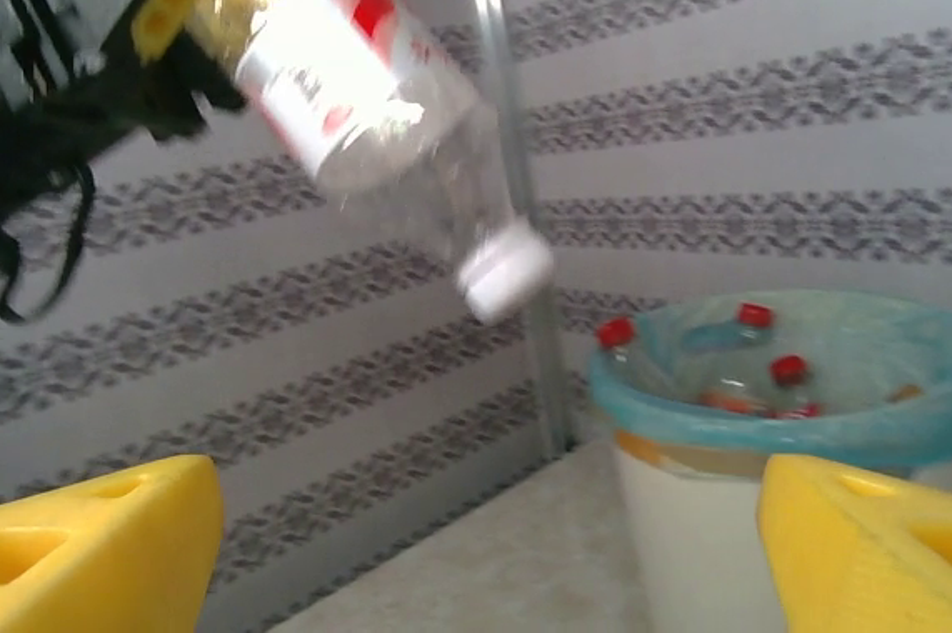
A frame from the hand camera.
Which side edge, right or left, would the bin at x=737, y=533 leave the frame through if it took the longest horizontal path out? Return JSON.
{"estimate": "left"}
Placing a thin print of this photo face down on a lightbox and looking down through the paper, which side would the bin at x=737, y=533 appear on: right or left? Return JSON.
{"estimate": "left"}
The pale teal liner at x=666, y=407 gets reached by a sideways scan starting at the image centre if the scan goes which way, right or left? Return JSON.
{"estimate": "right"}
